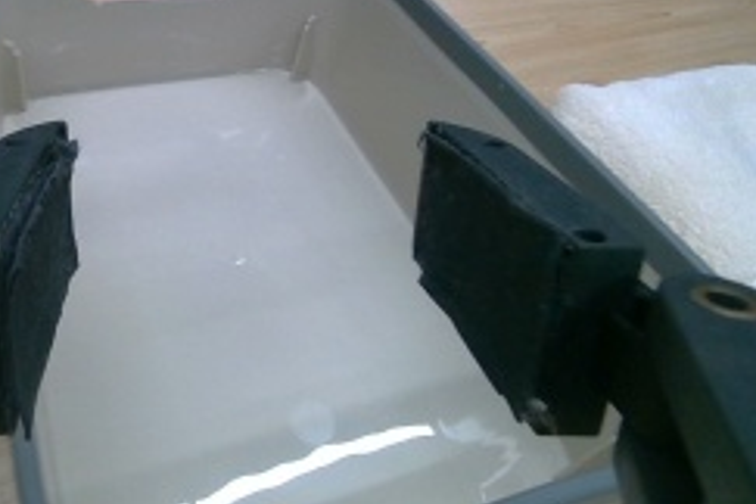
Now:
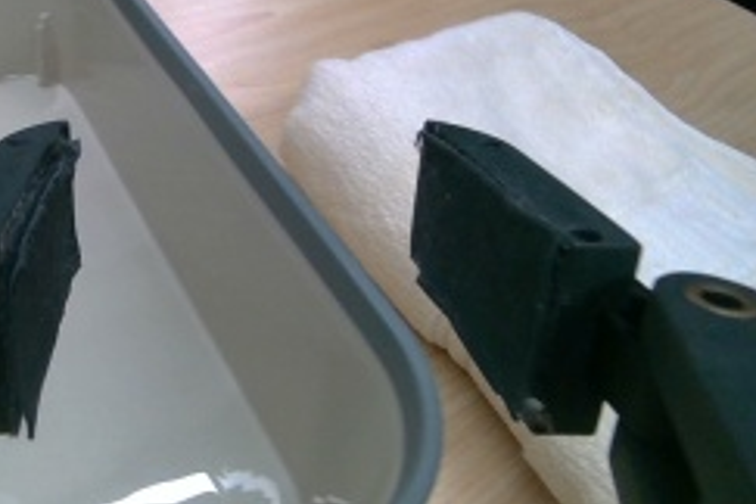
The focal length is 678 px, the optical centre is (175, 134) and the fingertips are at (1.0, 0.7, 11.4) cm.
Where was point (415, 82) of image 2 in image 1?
[666, 113]
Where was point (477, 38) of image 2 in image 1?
[715, 82]
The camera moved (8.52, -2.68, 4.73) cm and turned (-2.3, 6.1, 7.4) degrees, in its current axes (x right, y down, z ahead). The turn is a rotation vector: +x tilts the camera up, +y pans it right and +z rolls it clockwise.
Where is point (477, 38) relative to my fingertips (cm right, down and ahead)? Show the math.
Match in image 1: (715, 82)
Lens distortion: small
Corrected for the turn = (715, 82) rotated by (2.3, -6.1, -7.4) degrees = (597, -1)
Disparity in x = 597 - 477 = 120 px
Pixels from centre = 597 - 175 = 422 px
Depth = (focal length * move right - pixels from centre * move ahead) / disparity = (678 * 8.52 - 422 * 4.73) / 120 = (5776.56 - 1996.06) / 120 = 3780.5 / 120 = 31.5 cm
Right of the camera ≈ 14.2 cm
Down from the camera ≈ -4.5 cm
Offset = (right, down, depth) - fingertips = (14.2, -4.5, 31.5) - (1.0, 0.7, 11.4) = (13.2, -5.2, 20.1) cm
Would closing now pinch that exact spot? no
